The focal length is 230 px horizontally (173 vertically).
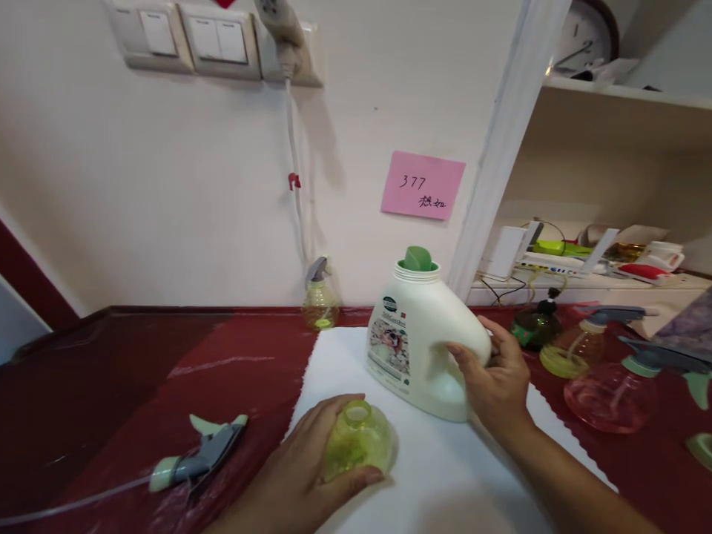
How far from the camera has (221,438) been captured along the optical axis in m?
0.31

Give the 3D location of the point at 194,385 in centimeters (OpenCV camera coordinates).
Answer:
(-24.8, 24.3, 40.2)

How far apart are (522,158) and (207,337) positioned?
1.30m

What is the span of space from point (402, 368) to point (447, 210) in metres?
0.38

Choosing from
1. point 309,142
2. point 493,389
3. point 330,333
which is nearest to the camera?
point 493,389

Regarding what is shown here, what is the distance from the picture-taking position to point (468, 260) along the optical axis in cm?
50.8

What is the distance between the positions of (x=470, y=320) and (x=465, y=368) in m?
0.07

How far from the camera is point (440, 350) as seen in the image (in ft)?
0.93

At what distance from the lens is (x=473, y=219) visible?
45.6cm

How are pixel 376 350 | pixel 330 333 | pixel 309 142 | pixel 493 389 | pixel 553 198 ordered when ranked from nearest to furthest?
pixel 493 389
pixel 376 350
pixel 309 142
pixel 330 333
pixel 553 198

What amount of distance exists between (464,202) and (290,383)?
521 mm

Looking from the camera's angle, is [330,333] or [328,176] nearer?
[328,176]

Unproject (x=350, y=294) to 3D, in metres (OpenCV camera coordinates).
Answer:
(-0.011, 0.088, 0.561)

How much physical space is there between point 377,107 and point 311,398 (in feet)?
1.97

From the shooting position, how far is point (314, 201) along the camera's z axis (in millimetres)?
455

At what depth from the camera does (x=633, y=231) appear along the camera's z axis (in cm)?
75.4

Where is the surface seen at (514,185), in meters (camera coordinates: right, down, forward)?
(0.679, -0.465, 0.921)

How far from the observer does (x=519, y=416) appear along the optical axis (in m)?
0.21

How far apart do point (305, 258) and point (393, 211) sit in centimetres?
22.8

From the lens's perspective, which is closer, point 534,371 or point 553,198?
point 534,371

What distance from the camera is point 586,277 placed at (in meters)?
0.60

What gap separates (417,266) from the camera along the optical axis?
266 millimetres

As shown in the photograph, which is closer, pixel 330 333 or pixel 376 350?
pixel 376 350
